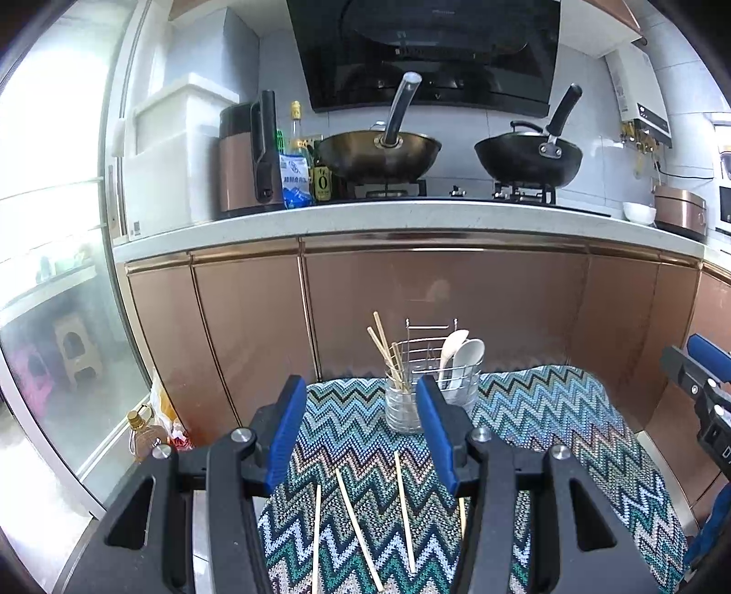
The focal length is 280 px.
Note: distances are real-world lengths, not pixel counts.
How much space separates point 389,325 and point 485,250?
0.731 feet

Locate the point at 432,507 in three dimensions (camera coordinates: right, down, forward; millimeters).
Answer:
(90, 255, 283)

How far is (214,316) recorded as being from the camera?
1.844 ft

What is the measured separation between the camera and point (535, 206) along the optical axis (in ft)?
1.33

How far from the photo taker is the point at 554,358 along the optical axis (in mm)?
515

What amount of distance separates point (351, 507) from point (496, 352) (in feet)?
1.33

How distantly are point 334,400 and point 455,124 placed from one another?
998mm

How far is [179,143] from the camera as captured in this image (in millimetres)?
424

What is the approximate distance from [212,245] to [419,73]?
2.810ft

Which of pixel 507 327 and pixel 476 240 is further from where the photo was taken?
pixel 507 327

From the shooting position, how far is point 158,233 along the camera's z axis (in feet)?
1.65

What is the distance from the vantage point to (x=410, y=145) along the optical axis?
1.829 ft

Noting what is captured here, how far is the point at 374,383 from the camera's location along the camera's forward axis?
550 mm

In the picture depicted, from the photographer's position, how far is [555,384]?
44.7cm

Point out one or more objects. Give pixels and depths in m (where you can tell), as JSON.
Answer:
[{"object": "glass jar", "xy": [402, 408]}, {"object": "wire rack", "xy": [456, 365]}, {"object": "zigzag cloth", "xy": [548, 433], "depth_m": 0.353}]

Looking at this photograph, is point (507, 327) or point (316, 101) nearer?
point (507, 327)

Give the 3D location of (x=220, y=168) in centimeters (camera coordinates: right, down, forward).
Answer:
(-30.3, -29.8, 49.4)

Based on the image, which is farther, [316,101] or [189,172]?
[316,101]
